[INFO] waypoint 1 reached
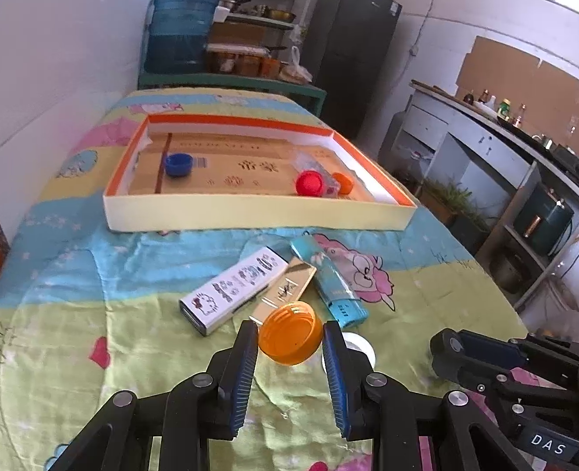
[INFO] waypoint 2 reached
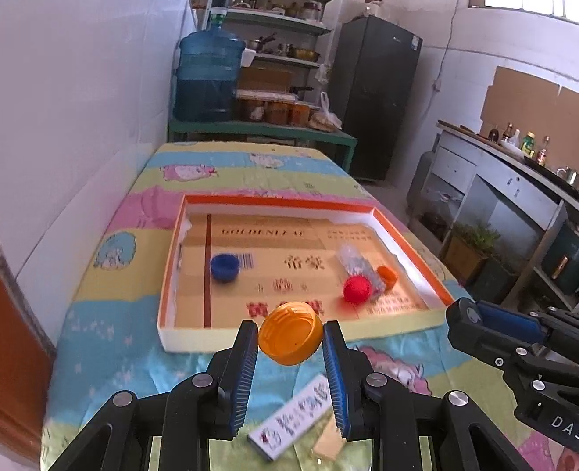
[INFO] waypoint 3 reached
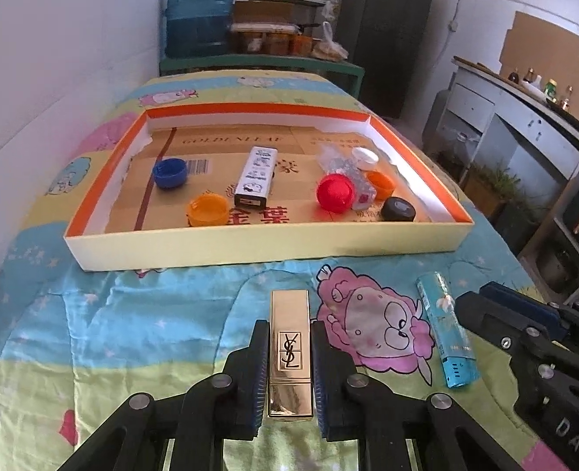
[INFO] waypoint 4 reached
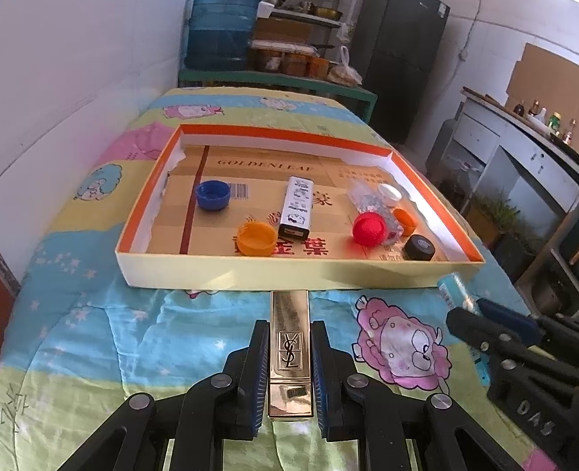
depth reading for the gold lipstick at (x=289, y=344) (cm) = 11
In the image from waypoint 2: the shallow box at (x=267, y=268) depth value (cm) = 30
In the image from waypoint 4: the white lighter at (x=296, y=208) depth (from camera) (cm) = 23
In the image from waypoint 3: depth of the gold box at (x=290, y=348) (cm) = 11
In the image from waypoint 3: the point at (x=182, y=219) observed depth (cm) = 19
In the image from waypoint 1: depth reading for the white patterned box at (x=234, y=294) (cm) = 16
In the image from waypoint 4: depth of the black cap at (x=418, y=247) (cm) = 23
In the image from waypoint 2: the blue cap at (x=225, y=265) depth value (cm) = 27
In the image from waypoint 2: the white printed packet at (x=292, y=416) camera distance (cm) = 16
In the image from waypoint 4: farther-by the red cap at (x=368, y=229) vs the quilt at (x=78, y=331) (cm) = 10
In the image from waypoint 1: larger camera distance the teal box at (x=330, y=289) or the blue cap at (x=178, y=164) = blue cap
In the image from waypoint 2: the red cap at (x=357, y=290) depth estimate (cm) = 27
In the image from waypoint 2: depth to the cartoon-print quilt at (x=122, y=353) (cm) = 18
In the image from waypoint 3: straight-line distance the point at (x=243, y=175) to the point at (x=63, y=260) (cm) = 16
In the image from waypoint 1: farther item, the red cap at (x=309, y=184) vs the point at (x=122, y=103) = point at (x=122, y=103)
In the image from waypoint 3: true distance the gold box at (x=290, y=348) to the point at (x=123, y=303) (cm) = 10
